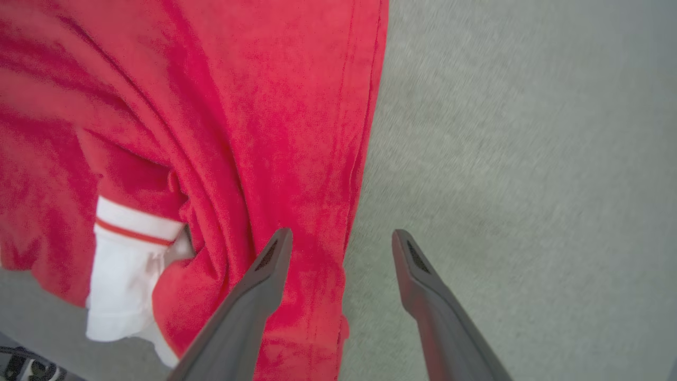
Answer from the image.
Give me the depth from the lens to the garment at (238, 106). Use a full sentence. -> Measured from the camera, the garment at (238, 106) is 147 mm away.
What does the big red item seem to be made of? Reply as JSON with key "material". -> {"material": "fabric"}
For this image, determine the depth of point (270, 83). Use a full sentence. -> The range from the camera to point (270, 83) is 153 mm.
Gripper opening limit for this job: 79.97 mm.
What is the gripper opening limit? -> 79.97 mm
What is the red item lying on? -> a flat grey surface
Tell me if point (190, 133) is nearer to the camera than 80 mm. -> Nope
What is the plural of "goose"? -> geese
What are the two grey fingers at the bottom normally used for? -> gripping objects
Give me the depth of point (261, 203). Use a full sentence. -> The range from the camera to point (261, 203) is 145 mm.
